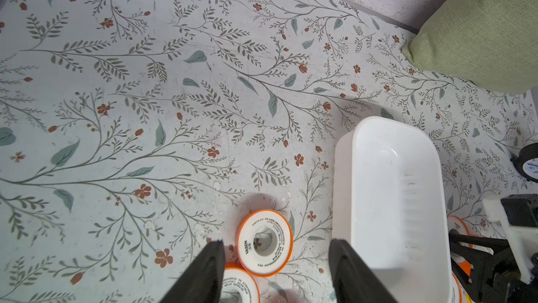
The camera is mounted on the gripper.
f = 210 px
(1) Based on the image, should the gripper go right or left to line up with the white storage box seen at (388, 218)?
A) right B) left
Solution: A) right
(2) Given the fingertips' 40 cm straight-line range, does the roll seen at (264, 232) lie out of range?
A) No B) Yes
Solution: A) No
(3) i'm wondering: would 9 cm forward leave the fingertips short of the white storage box seen at (388, 218)?
A) Yes B) No
Solution: A) Yes
